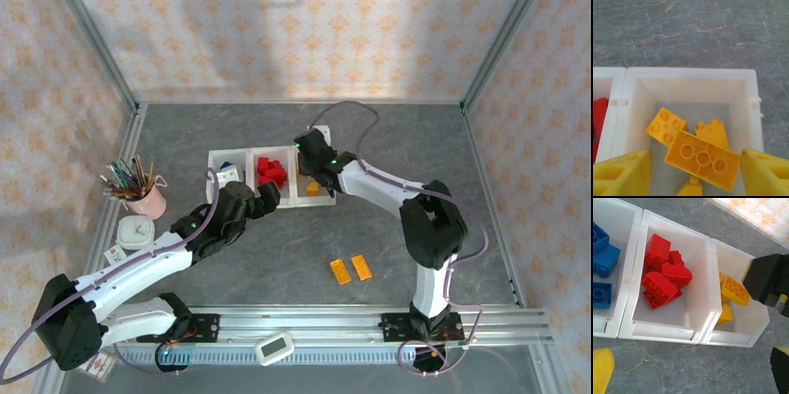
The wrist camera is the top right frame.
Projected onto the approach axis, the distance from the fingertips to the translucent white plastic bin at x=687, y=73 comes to 0.072 m.
